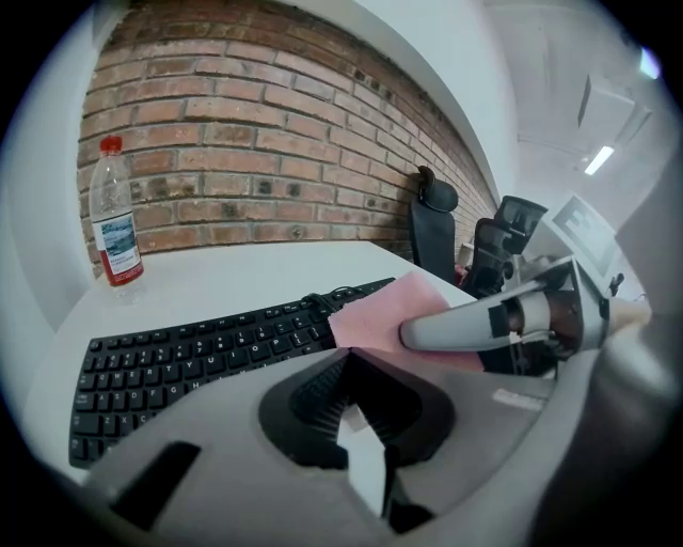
* **measured depth of pixel [298, 298] (centimeters):** 23.7
* **farther-by pixel [467, 280] vs pixel [260, 357] (centimeters):** 76.0
* **pixel [359, 147] camera depth (centimeters):** 43.8
* **sensor-to-pixel [433, 306] distance (centimeters):** 12.2
* **pixel [273, 175] depth beyond pixel [425, 322] (centimeters):** 25.0
